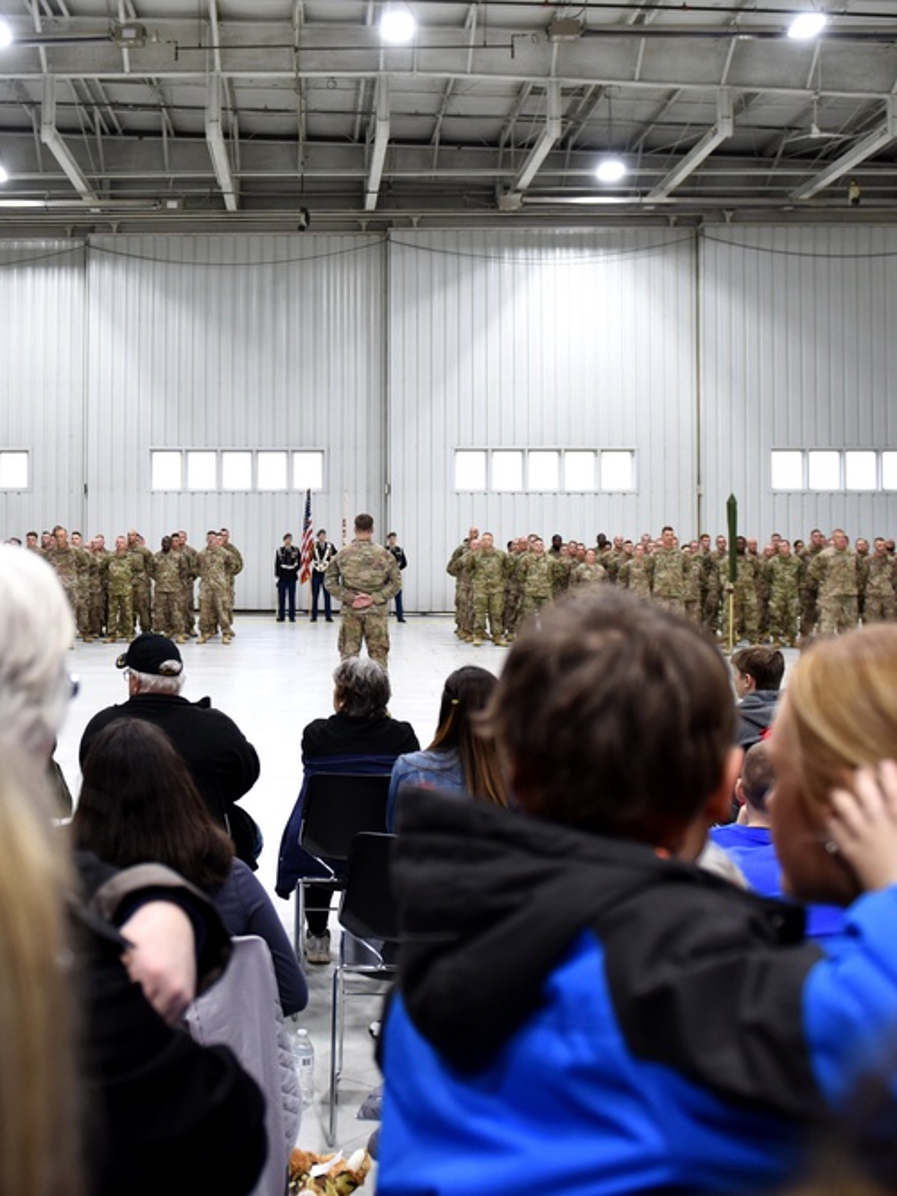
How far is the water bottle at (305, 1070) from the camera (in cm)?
328.0
